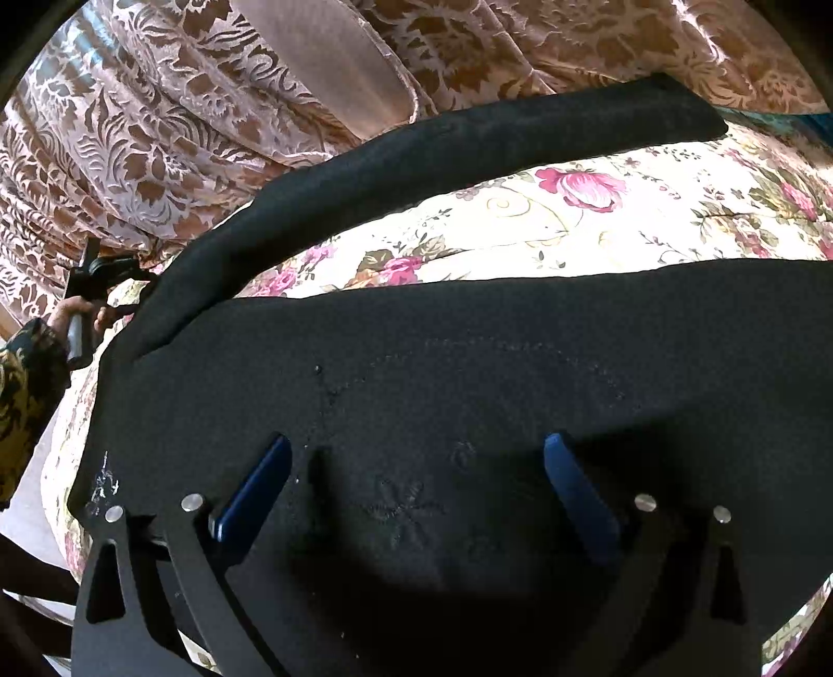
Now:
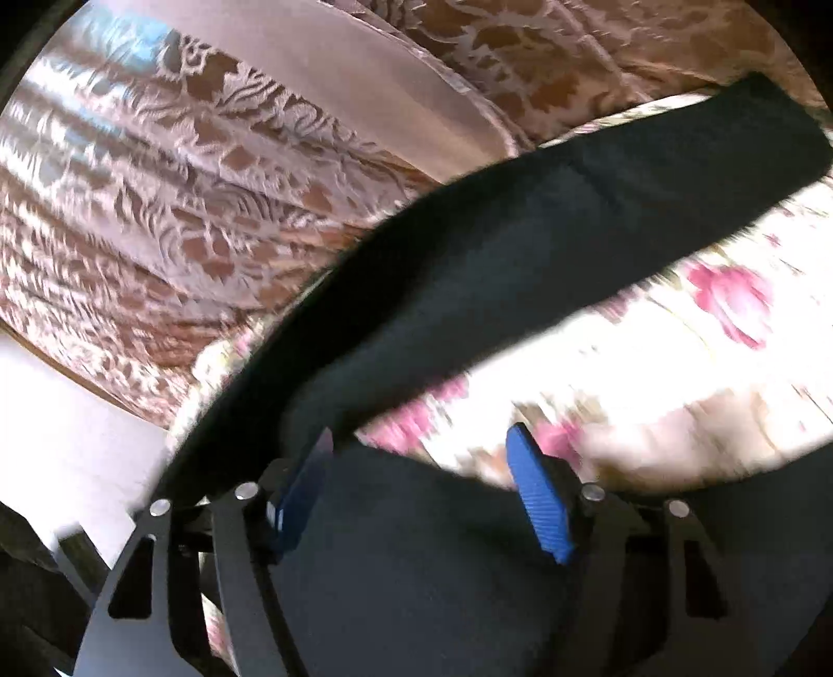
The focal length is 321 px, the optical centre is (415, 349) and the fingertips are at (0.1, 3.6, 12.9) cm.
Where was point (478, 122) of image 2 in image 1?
[395, 85]
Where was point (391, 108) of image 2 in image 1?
[332, 66]
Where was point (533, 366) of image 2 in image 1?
[389, 229]
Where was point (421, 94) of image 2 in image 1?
[357, 56]
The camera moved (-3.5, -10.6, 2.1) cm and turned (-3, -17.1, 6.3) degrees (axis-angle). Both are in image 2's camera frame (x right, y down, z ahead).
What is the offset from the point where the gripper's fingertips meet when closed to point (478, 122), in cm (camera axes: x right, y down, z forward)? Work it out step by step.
In image 1: (395, 85)
Lens distortion: too large to triangulate
Depth by eye ≈ 22.0 cm
Right of the camera ≈ 5.3 cm
Down from the camera ≈ -19.4 cm
From the fingertips = (right, down, depth) - fingertips = (5.3, -19.4, 22.0) - (0.1, 3.6, 12.9) = (5.2, -23.0, 9.1) cm
Between the fingers? no
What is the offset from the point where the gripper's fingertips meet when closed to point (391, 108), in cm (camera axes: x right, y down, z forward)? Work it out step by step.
In image 1: (332, 66)
Lens distortion: too large to triangulate
Depth by eye ≈ 21.6 cm
Right of the camera ≈ -2.1 cm
Down from the camera ≈ -20.6 cm
From the fingertips = (right, down, depth) - fingertips = (-2.1, -20.6, 21.6) - (0.1, 3.6, 12.9) = (-2.2, -24.2, 8.7) cm
Between the fingers? no
